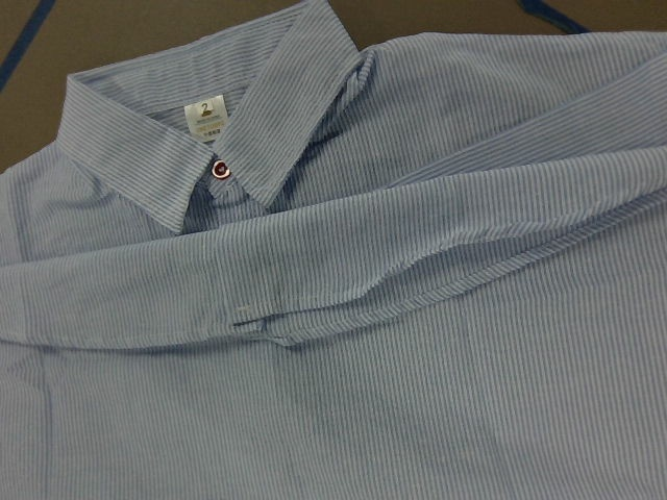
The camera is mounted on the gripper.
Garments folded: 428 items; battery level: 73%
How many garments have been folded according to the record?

The record states that 428 garments have been folded.

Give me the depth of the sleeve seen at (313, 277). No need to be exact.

26 cm.

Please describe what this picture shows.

The picture shows a blue and white striped shirt with a collar, laid out on a brown surface with its sleeve folded across the front.

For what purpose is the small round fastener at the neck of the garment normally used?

It is normally used to fasten the garment closed.

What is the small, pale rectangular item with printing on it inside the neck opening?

A clothing label

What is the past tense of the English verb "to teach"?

Taught

